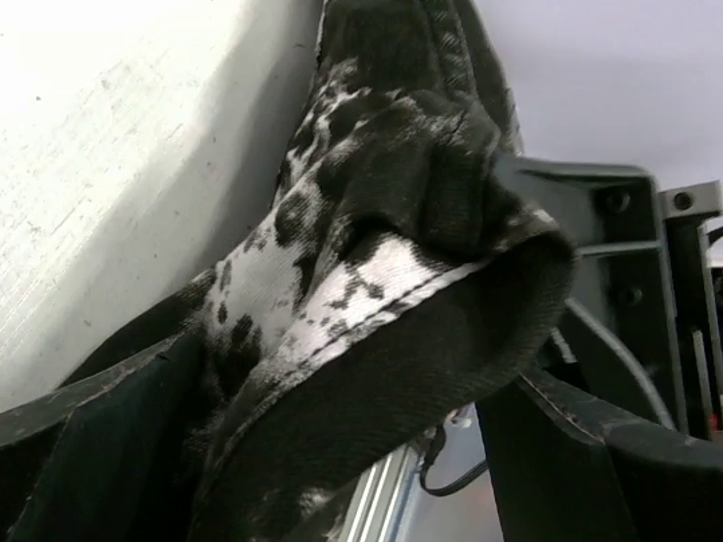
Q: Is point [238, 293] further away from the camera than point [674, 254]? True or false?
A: False
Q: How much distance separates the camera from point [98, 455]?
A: 92 millimetres
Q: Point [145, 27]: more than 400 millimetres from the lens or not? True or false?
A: False
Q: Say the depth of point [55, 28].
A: 158 millimetres
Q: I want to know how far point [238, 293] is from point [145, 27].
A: 107 millimetres
